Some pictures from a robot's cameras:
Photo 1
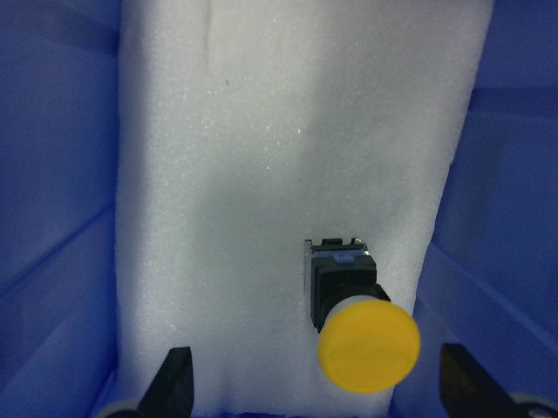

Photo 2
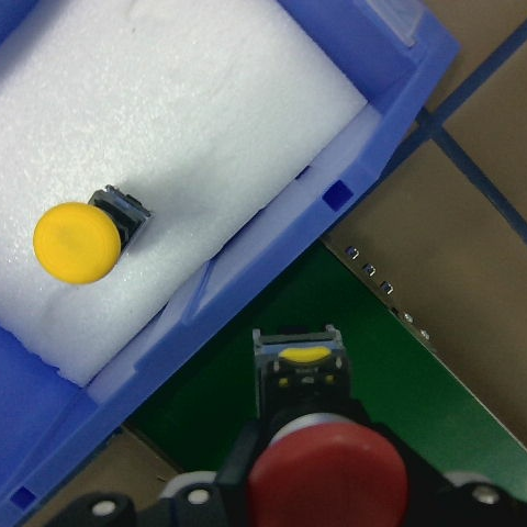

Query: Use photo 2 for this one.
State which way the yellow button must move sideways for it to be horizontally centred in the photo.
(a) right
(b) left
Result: (a) right
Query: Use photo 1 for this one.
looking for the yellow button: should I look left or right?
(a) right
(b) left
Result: (a) right
